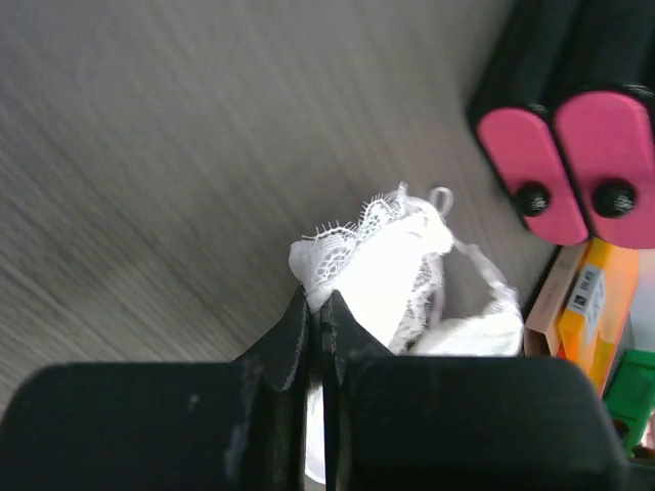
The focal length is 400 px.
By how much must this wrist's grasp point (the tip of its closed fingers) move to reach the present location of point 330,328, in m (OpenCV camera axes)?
(0.004, 0.002, -0.048)

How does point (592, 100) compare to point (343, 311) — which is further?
point (592, 100)

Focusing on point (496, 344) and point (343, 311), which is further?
point (496, 344)

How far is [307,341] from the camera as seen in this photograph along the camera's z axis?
9.3 centimetres

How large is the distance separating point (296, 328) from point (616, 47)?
0.283 metres

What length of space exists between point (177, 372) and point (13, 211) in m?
0.151

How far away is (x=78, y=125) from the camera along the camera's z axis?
153 mm

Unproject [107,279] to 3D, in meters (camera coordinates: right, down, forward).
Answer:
(-0.091, 0.013, 0.164)

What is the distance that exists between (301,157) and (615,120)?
0.205 metres

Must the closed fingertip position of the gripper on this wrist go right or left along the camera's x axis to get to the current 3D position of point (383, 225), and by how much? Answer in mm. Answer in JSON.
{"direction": "right", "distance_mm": 31}

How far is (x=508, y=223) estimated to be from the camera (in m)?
0.391

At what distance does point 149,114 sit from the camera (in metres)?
0.170

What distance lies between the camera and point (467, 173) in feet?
1.104

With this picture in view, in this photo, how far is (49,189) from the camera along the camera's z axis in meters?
0.149

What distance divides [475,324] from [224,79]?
21.7cm

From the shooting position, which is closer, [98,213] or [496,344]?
[98,213]

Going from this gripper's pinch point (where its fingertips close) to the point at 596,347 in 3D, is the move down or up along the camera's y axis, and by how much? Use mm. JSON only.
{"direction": "down", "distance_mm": 108}

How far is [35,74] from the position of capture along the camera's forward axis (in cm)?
14.4

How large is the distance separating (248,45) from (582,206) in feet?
0.992

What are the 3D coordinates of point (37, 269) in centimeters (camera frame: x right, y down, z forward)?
(-10.9, 0.8, 14.8)

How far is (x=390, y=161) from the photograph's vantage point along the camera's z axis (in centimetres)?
27.3

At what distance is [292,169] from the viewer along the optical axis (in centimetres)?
22.0

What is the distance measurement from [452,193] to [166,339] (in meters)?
0.240

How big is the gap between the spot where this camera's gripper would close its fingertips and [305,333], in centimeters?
4.9

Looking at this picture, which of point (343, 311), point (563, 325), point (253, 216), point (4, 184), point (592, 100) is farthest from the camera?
point (563, 325)

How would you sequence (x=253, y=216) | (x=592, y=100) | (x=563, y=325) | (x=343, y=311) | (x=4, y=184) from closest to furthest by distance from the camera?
1. (x=343, y=311)
2. (x=4, y=184)
3. (x=253, y=216)
4. (x=592, y=100)
5. (x=563, y=325)

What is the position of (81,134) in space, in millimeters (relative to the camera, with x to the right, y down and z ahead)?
(-96, -44, 154)
